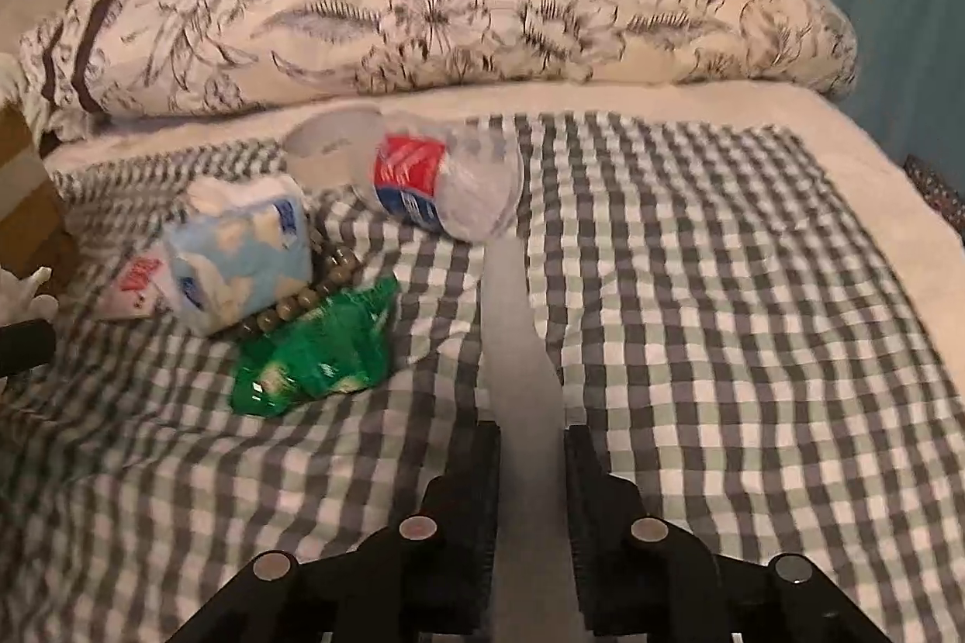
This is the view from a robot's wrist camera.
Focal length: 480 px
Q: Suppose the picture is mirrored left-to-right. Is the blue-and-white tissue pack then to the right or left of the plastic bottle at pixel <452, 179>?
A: right
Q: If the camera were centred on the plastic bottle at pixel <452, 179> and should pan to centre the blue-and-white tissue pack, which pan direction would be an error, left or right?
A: right
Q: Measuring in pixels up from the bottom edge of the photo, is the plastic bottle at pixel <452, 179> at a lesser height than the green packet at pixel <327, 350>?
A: no
